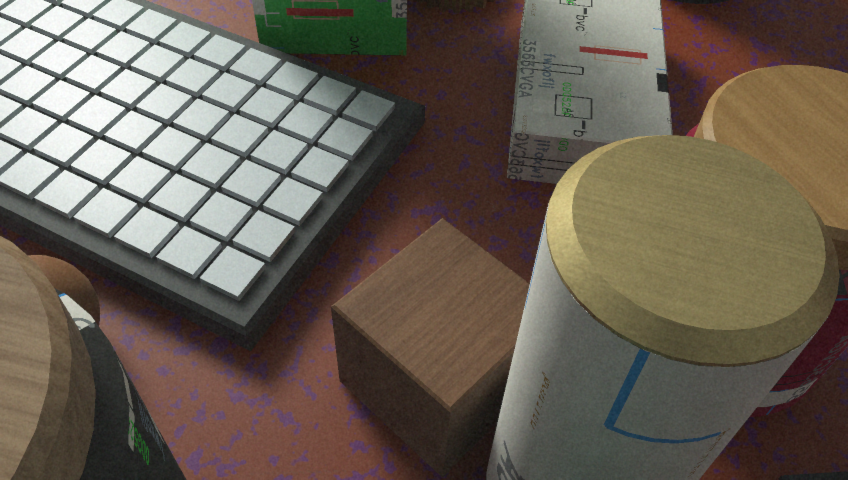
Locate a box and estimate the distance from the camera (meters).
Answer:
(585, 82), 0.326 meters

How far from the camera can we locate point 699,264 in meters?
0.137

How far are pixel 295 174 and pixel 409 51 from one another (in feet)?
0.350

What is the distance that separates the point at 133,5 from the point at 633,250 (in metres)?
0.307

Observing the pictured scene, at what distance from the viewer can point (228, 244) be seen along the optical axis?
0.287m

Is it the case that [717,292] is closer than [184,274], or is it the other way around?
[717,292]

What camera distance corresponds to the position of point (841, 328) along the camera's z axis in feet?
0.716

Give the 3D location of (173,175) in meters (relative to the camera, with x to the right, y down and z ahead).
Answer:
(-0.097, -0.025, 0.307)

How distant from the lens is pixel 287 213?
29.3cm

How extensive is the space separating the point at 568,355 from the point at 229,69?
0.797 feet

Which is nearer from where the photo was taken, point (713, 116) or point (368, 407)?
point (713, 116)

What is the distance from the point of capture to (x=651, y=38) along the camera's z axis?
13.60 inches

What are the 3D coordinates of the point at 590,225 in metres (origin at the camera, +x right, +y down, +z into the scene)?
(0.030, -0.003, 0.142)

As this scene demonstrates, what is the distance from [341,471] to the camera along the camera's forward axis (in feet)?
0.823

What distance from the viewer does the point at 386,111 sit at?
32.8 centimetres

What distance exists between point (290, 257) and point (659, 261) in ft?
0.564

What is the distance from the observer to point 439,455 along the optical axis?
0.785 feet

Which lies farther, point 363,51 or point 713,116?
point 363,51
